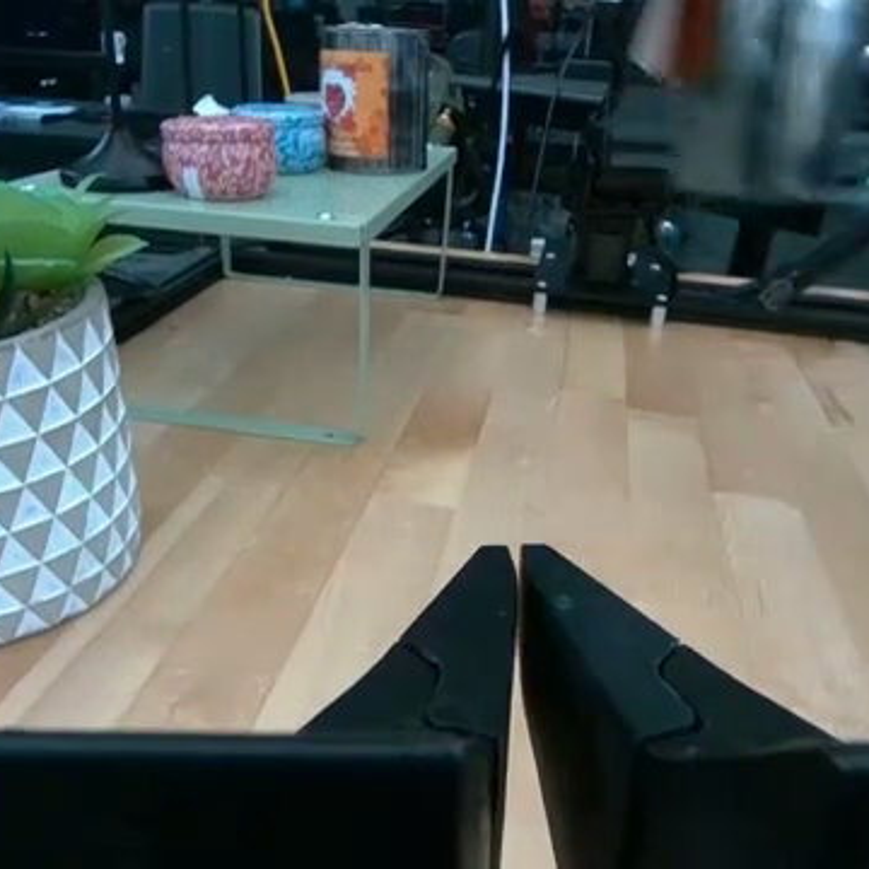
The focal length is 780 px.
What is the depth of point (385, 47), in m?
0.511
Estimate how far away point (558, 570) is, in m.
0.095
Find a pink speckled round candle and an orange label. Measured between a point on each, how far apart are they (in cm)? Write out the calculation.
Pink speckled round candle: pixel (218, 148), depth: about 41.5 cm
Orange label: pixel (358, 71), depth: about 51.4 cm
Difference across the image: about 11.0 cm
Depth difference = 51.4 - 41.5 = 9.9 cm
Straight-line distance = sqrt(difference across the image^2 + depth difference^2) = sqrt(11.0^2 + 9.9^2) = 14.8 cm
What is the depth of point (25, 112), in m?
2.138
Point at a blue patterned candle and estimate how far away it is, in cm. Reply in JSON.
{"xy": [298, 119], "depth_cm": 51.1}
